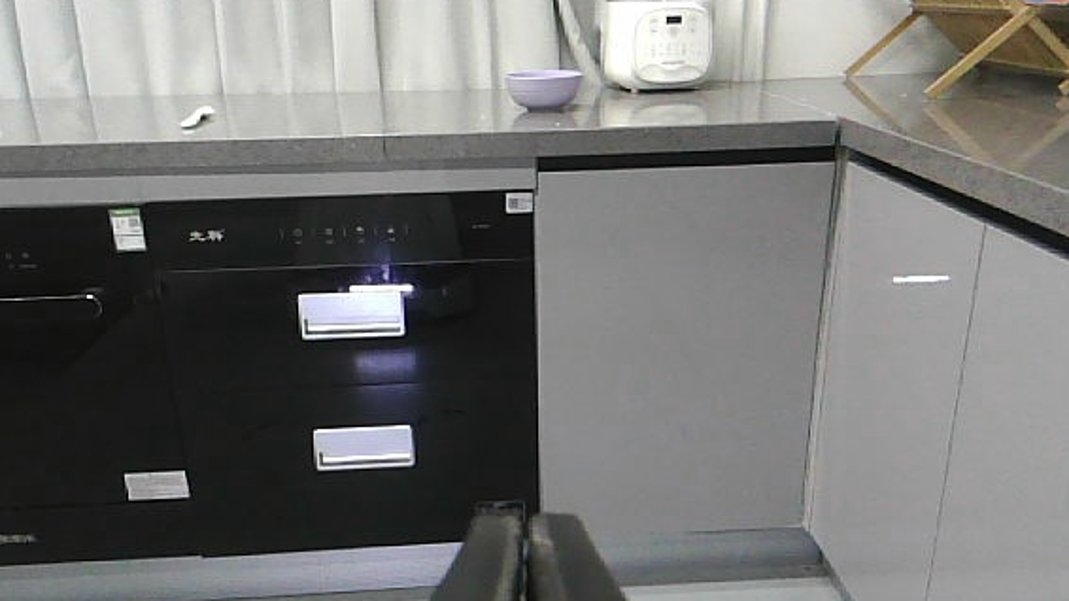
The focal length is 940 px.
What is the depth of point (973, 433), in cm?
108.8
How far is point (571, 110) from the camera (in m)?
1.582
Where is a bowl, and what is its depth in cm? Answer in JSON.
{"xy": [548, 87], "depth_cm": 153.2}
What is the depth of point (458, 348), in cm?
151.2
